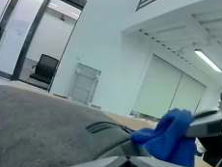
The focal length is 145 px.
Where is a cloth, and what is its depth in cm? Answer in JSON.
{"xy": [170, 137], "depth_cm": 24.0}
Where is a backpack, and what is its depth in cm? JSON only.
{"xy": [8, 135], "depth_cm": 11.4}
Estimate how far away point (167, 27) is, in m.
3.390
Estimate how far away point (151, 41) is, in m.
4.457
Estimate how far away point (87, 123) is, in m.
0.187
